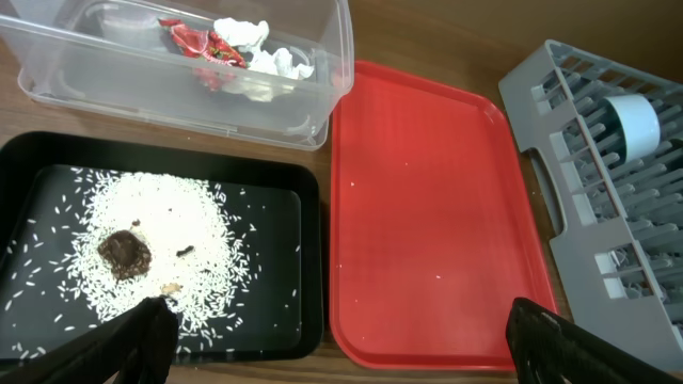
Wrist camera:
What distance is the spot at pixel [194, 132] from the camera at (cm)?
38.6 centimeters
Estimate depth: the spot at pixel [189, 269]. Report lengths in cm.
31.6 centimeters
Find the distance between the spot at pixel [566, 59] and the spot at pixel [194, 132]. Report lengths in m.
0.603 meters
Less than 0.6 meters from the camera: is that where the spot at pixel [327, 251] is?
yes
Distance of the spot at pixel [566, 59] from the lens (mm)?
583 millimeters
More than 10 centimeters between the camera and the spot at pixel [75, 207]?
yes
